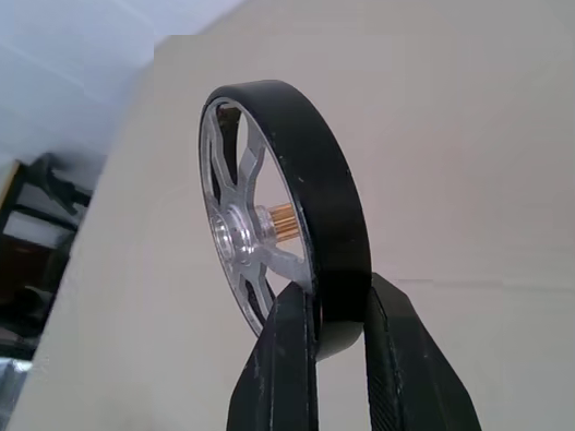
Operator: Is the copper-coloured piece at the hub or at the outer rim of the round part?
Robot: Hub
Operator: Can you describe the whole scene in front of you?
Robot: A round, spoked metal part with a black outer rim and a copper-coloured piece at its centre is seen up close, with two dark gripper fingers at the bottom of the view. Behind it is a plain, pale surface. Some blurry dark items and a bluish-white area are visible off to the left.
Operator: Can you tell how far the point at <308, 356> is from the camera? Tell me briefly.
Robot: Approximately 7.1 centimeters.
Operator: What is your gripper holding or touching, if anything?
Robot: A black-rimmed, spoked metal wheel-like part
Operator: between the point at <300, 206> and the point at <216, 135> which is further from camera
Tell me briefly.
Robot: The point at <216, 135>.
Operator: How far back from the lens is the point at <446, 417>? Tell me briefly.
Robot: The depth is 6.3 centimeters.
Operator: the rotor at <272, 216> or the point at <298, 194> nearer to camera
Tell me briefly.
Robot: The point at <298, 194> is nearer the lens.
